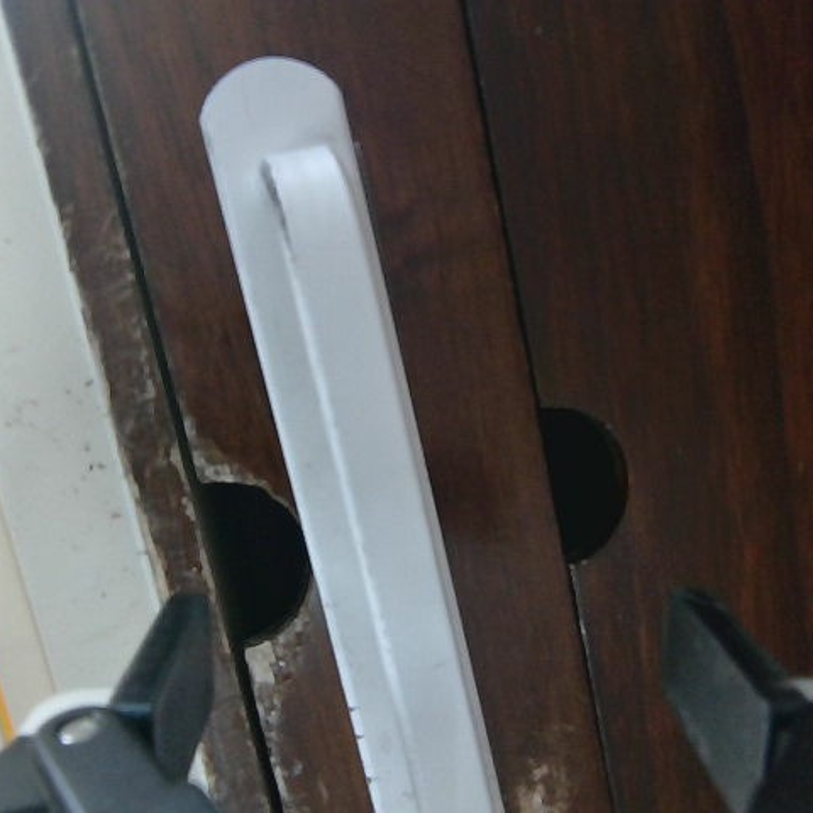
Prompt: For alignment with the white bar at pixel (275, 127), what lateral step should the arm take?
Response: Roughly 33 millimetres left for the white bar at pixel (275, 127).

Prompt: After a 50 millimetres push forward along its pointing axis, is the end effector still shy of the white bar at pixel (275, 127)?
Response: No

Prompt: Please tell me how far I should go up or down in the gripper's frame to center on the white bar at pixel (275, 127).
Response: Approximately 92 millimetres up.

